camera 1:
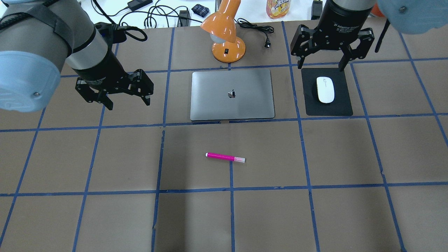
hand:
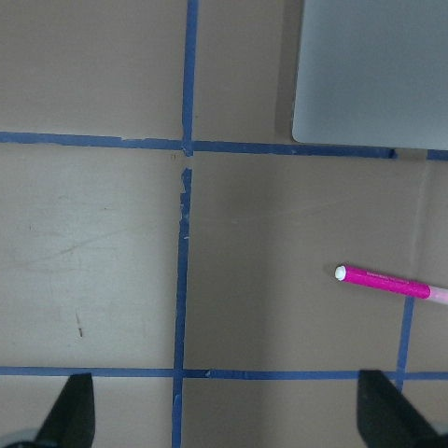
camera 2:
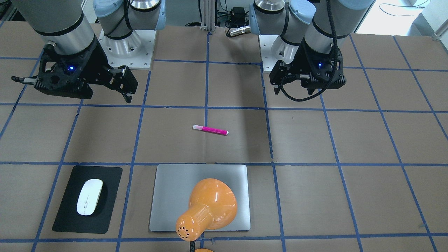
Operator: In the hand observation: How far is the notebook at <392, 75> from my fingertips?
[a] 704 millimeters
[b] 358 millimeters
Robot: b
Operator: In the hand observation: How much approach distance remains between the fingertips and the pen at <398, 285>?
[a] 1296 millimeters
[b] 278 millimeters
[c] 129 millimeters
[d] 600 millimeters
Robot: b
